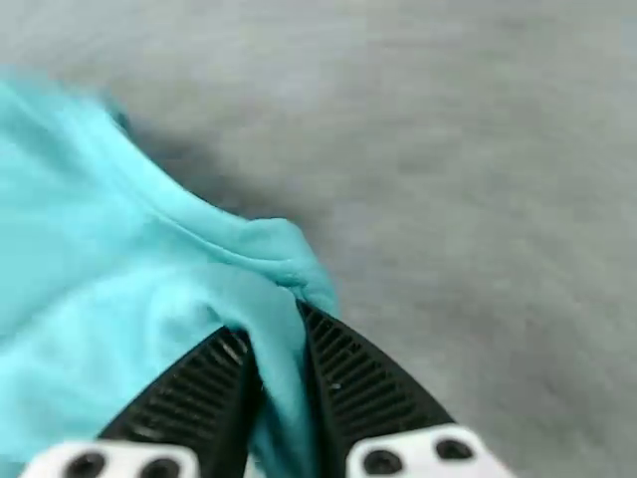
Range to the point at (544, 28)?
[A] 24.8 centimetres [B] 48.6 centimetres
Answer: A
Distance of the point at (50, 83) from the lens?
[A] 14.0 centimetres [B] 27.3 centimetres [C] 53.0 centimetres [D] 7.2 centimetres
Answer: B
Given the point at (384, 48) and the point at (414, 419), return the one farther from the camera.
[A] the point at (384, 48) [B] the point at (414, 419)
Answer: A
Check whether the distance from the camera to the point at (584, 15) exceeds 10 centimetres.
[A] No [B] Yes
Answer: B
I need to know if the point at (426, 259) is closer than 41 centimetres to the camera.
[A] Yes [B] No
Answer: A
